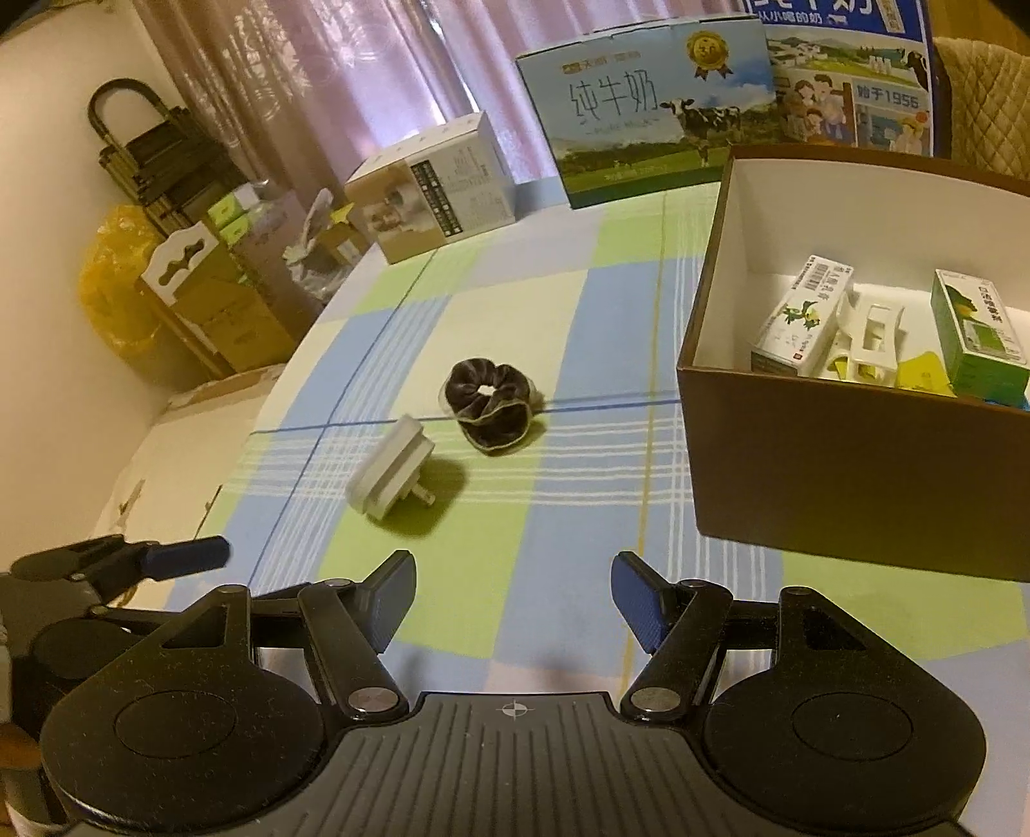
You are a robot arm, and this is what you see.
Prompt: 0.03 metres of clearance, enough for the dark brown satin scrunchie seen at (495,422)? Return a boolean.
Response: False

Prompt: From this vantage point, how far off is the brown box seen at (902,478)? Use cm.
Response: ~13.8 centimetres.

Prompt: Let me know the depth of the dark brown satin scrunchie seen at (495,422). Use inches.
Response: ~12.6 inches.

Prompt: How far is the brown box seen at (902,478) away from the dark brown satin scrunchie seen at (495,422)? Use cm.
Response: ~24.3 centimetres.

